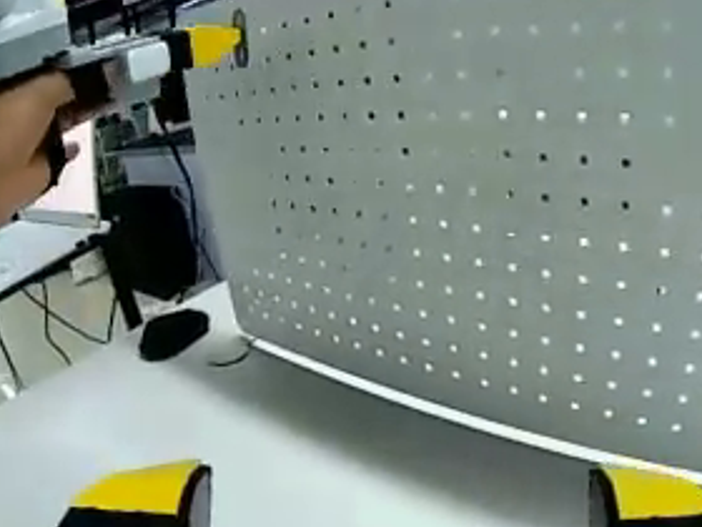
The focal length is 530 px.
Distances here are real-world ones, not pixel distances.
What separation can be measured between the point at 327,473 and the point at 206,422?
14.3 cm

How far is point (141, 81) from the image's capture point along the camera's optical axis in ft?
0.97

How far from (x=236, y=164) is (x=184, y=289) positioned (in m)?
2.33

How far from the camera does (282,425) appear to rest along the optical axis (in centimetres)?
46.9

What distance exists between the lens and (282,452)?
17.05 inches

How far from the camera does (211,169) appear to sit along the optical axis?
0.53m

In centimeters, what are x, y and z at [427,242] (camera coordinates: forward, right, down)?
(38.3, 5.6, -1.5)

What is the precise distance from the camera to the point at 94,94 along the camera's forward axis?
28.0 centimetres

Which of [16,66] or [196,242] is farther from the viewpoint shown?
[196,242]

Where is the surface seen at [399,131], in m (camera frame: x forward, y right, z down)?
(0.360, 0.034, -0.091)

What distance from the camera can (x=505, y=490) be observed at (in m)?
0.35

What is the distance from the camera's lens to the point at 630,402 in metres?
0.32

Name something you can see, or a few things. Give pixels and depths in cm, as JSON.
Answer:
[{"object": "white pegboard", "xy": [658, 209], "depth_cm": 26.3}, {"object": "white table", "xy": [304, 483], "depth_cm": 39.7}]

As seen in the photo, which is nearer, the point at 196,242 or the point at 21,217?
the point at 21,217

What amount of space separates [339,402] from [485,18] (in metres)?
0.36

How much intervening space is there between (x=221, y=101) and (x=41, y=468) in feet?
1.32

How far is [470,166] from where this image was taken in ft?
1.10

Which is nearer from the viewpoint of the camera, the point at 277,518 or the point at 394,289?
the point at 277,518
